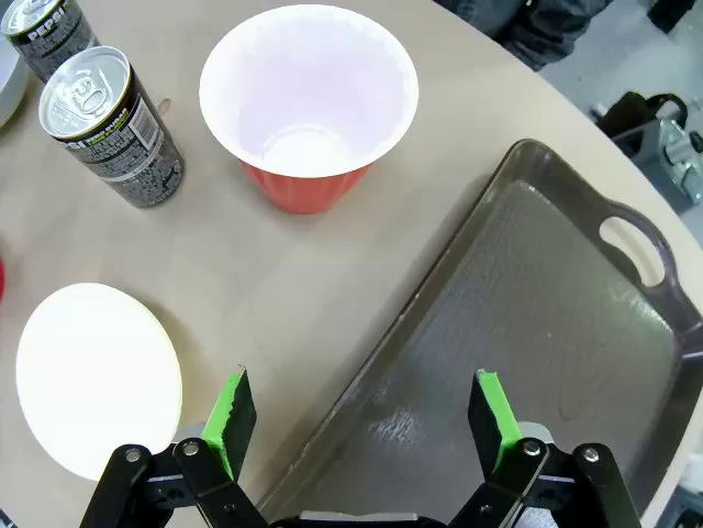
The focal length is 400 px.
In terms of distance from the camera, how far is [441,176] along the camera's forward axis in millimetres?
278

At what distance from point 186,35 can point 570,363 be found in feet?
1.32

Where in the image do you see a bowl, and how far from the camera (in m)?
(92, 373), 0.186 m

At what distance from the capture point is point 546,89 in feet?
1.01

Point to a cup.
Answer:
(308, 99)

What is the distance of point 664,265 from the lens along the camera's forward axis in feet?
0.88

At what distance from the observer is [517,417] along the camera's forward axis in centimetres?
25.3

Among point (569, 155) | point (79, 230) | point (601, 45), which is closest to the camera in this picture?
point (79, 230)

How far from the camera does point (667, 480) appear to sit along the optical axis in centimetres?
26.5

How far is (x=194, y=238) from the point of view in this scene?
0.25 m

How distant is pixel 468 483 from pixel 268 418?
14.3 cm

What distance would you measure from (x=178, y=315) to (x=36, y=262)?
0.13m

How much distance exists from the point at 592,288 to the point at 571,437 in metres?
0.12

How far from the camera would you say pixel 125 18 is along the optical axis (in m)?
0.27

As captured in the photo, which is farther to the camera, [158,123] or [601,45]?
[601,45]

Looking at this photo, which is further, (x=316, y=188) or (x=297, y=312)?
(x=297, y=312)

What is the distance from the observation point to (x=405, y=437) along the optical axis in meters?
0.24

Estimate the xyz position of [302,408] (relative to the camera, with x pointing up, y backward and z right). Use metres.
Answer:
(-0.086, -0.240, -0.034)

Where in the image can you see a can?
[115,127]

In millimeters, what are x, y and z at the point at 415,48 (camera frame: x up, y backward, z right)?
(186, -295, 49)
